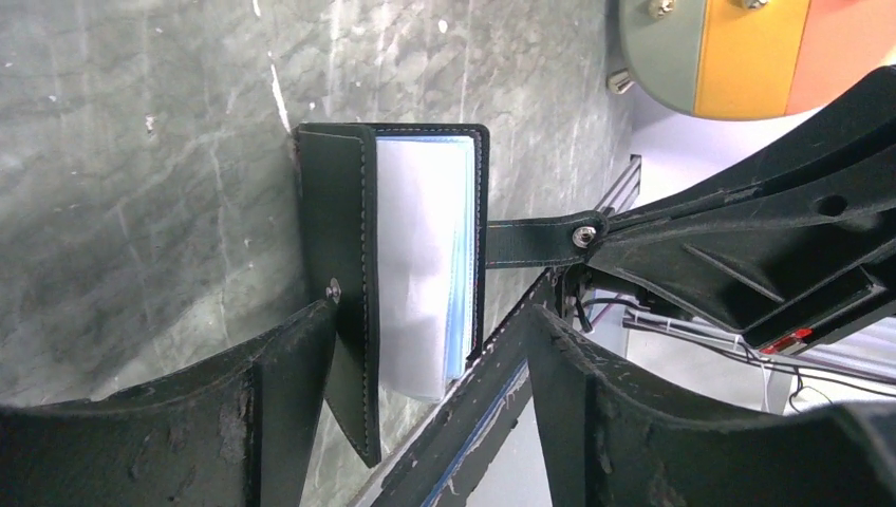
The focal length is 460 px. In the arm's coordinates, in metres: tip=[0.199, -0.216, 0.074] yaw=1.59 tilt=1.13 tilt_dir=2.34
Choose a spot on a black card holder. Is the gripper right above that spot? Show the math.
Black card holder: pixel (337, 145)
Spot straight below the gripper: (420, 308)
Error right in the picture ≈ -0.009 m
Error up in the picture ≈ 0.052 m
Picture right, in the arm's axes = (cos(yaw), sin(yaw)) = (cos(1.59), sin(1.59)) = (-0.019, 1.000)
Picture up, in the arm's axes = (-sin(yaw), cos(yaw)) = (-1.000, -0.019)
Move = error right × picture right + error up × picture up = -0.009 × (-0.019, 1.000) + 0.052 × (-1.000, -0.019) = (-0.052, -0.010) m
Target = tip + move = (0.199, -0.216) + (-0.052, -0.010) = (0.147, -0.226) m
Length of the move = √((-0.052)² + (-0.010)²) = 0.053 m
Lined up (within 0.02 m)? 0.053 ≥ 0.02, so no
